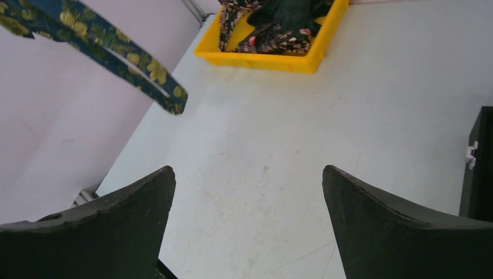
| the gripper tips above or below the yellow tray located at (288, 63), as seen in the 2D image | below |
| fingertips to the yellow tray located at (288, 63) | 42 centimeters |
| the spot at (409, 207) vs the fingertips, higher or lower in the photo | lower |
